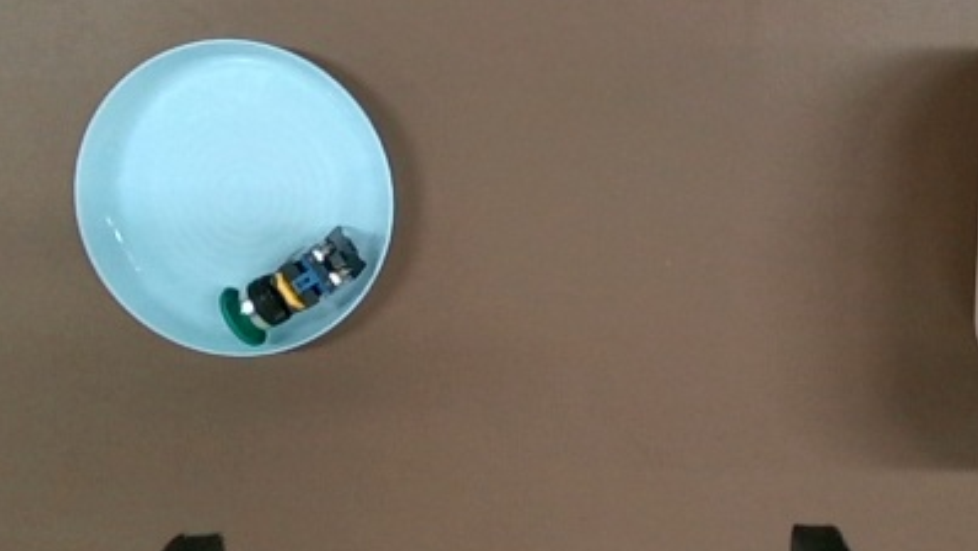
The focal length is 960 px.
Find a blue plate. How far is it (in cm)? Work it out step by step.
Location: (185, 163)
Endpoints: (74, 198), (394, 198)
Size in pixels = 394 - 74 = 320 px
True size ~ 18.7 cm
Depth = focal length * true size / size in pixels = 960 * 18.7 / 320 = 56.1 cm
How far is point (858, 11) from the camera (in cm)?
54.9
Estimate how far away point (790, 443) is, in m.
0.583
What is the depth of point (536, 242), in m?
0.570
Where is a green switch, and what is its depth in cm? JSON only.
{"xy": [288, 293], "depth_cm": 53.5}
